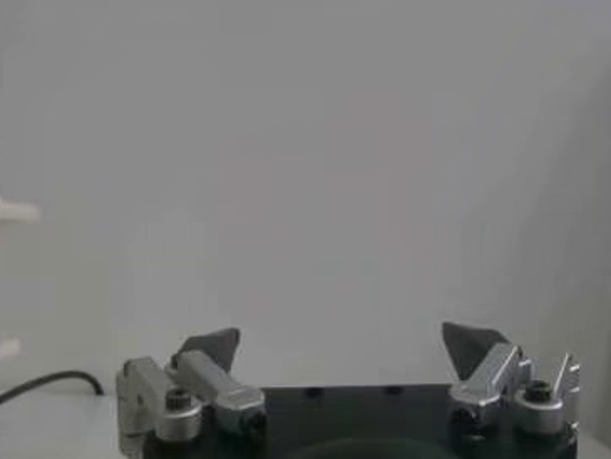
Q1. depth from camera for point x=392, y=340
A1. 612 mm

Q2. How far from the camera would you say point x=236, y=225 is?
A2. 593 mm

Q3. So how far away from us is point x=123, y=22 in this picture?
A3. 578 mm

